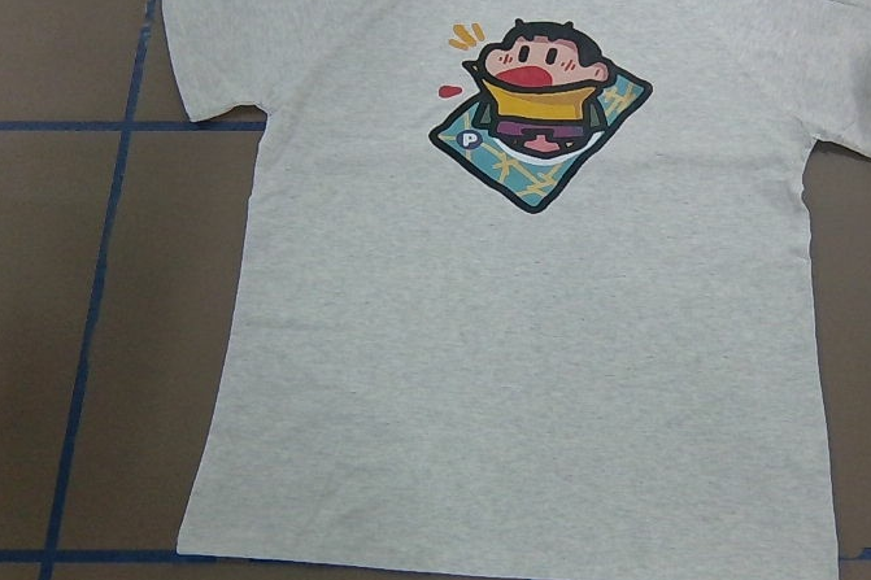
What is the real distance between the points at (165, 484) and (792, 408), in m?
0.544
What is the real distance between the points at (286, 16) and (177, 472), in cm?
46.2
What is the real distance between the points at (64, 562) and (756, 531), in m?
0.577
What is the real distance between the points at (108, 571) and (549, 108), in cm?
56.4
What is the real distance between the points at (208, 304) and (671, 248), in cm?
43.0
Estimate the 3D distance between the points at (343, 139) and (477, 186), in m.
0.143
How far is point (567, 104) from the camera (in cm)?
90.5
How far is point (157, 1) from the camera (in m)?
0.940
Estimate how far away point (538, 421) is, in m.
0.793
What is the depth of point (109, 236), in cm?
85.4
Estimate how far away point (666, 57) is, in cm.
92.9
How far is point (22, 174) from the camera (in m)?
0.872
